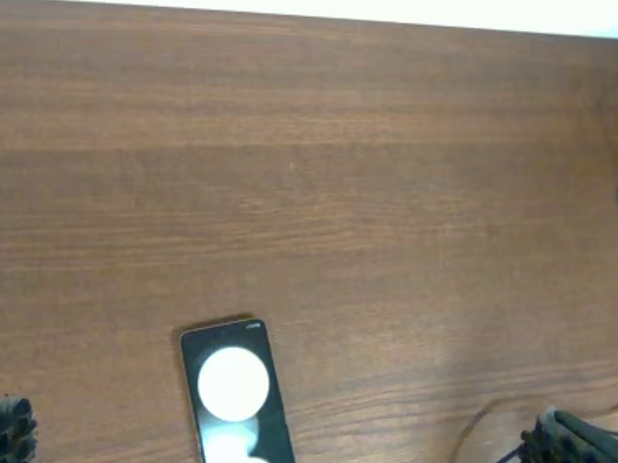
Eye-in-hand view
- end effector lateral offset to the phone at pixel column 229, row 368: 49mm left
- the phone offset from the jaw tips along pointing direction: 270mm
